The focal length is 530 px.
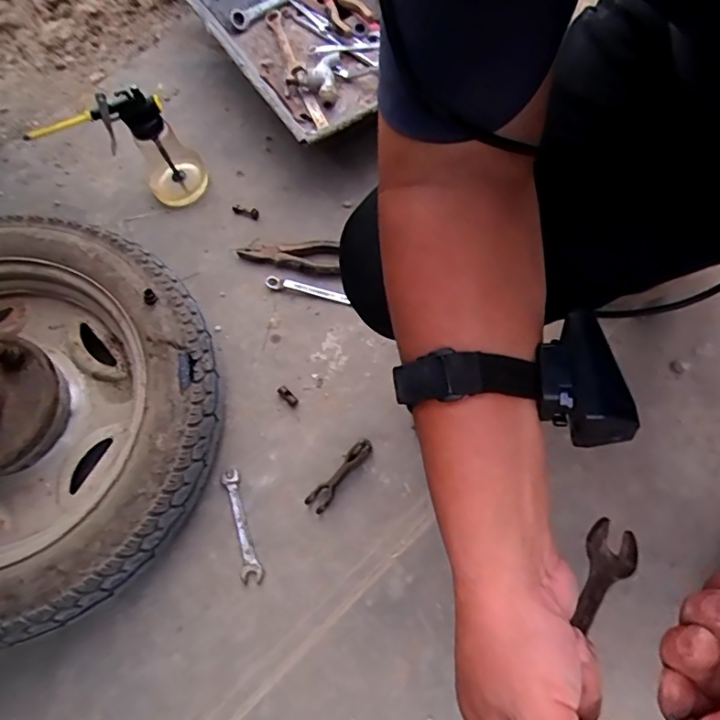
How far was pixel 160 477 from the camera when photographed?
1.656 feet

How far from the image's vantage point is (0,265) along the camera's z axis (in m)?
0.58

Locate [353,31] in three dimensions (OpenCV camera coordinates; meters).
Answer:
(-0.010, -0.473, 0.769)

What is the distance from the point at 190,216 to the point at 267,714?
58.0cm

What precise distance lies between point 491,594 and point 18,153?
2.842ft

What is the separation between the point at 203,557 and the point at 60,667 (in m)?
0.16

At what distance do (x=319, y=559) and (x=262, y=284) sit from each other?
1.090 ft

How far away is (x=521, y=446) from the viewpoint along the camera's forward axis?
0.28 meters

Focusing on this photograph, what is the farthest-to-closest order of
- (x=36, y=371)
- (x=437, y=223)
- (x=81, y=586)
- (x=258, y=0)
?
1. (x=258, y=0)
2. (x=36, y=371)
3. (x=81, y=586)
4. (x=437, y=223)

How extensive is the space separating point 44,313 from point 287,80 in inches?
17.40

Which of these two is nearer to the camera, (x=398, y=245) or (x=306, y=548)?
(x=398, y=245)

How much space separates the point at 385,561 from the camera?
53.0cm

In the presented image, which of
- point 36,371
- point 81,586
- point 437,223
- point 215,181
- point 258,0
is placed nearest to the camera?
point 437,223

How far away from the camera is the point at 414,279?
0.29 meters

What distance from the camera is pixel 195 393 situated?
21.12 inches

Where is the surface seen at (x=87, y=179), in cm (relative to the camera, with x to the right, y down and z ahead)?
(-38.5, -25.6, 75.6)

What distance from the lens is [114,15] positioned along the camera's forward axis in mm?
796

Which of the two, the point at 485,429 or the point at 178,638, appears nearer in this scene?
the point at 485,429

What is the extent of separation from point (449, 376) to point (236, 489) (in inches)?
13.74

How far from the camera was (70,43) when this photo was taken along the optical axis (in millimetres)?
812

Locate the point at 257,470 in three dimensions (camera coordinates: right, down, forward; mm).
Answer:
(-107, 116, 561)

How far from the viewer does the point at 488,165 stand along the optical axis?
279 millimetres
